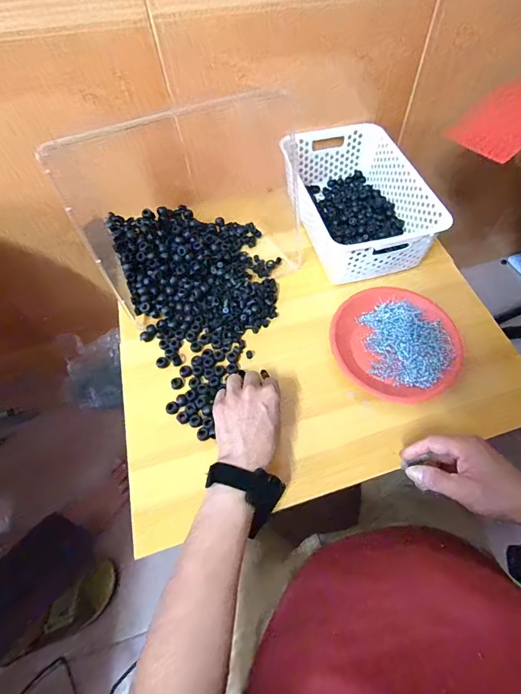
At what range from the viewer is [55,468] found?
1.066 metres

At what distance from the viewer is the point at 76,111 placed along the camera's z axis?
563mm

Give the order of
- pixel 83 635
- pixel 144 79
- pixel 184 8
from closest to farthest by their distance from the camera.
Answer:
pixel 184 8 → pixel 144 79 → pixel 83 635

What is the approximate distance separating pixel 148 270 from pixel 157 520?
36.0cm

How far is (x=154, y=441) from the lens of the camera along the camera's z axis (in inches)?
20.41

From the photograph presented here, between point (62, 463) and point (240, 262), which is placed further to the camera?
point (62, 463)

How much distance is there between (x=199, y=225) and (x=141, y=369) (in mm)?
264

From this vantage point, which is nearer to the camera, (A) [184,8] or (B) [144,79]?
(A) [184,8]

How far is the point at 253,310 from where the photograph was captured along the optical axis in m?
0.590

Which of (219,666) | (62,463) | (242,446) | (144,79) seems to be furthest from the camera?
(62,463)

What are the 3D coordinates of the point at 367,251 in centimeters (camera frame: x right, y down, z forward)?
(17.0, -15.3, 55.6)

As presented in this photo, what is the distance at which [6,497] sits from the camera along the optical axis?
0.951 metres

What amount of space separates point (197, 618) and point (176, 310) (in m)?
0.403

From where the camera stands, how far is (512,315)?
1369mm

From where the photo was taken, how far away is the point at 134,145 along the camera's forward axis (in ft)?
2.068

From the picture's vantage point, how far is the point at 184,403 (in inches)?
21.19

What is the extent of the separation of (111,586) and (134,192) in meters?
0.832

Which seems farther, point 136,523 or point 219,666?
point 136,523

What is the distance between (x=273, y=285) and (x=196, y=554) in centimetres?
39.4

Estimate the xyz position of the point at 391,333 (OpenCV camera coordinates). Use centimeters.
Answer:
(20.6, -2.3, 56.0)

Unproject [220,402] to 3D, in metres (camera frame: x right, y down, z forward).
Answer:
(-0.047, 0.065, 0.461)

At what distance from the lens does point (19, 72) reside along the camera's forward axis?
50.8 cm

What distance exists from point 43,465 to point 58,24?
0.982 m
